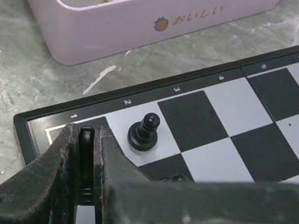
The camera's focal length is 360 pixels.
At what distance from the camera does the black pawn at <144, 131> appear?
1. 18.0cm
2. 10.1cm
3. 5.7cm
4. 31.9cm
1.
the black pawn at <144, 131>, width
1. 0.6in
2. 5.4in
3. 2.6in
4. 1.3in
1.
